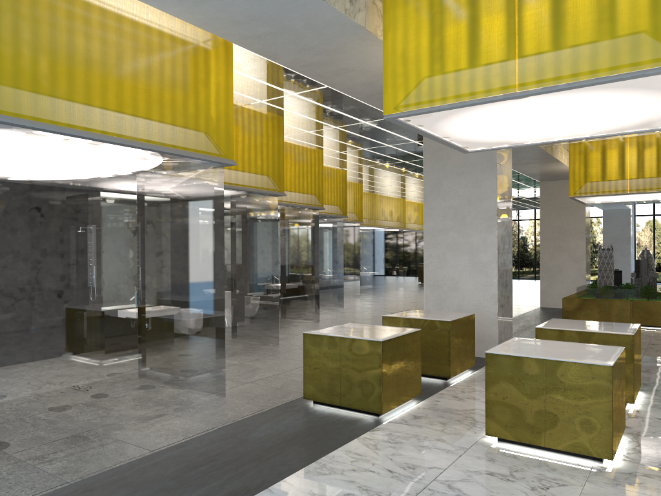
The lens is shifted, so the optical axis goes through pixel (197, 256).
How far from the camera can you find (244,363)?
11961 millimetres

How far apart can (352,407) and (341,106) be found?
782 cm

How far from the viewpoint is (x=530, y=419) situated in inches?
259

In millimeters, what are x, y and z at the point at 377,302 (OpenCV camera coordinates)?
(8567, 2183, 26057)

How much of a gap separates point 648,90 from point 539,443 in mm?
4145

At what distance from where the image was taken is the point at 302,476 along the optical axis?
5917 millimetres

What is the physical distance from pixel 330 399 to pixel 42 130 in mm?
5615

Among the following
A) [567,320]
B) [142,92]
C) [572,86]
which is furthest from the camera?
[567,320]

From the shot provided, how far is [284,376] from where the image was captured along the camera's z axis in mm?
10642

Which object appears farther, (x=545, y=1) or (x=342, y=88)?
(x=342, y=88)

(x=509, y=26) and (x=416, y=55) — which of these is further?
(x=416, y=55)

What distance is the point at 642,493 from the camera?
5460 millimetres

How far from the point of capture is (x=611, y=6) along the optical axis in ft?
18.2

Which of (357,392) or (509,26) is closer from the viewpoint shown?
(509,26)

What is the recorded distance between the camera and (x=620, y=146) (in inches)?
671

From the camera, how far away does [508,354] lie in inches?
265

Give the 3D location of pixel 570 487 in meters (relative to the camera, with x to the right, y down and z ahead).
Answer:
(3.80, 2.35, 5.61)

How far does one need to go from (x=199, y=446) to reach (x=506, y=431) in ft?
12.4

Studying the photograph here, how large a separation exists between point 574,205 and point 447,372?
17.4 m

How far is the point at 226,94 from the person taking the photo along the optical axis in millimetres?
9035

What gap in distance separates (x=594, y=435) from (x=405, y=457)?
81.4 inches

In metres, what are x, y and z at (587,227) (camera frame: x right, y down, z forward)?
(16.29, -1.20, 22.94)

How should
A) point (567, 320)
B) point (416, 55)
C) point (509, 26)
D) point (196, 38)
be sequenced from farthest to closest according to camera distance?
point (567, 320), point (196, 38), point (416, 55), point (509, 26)
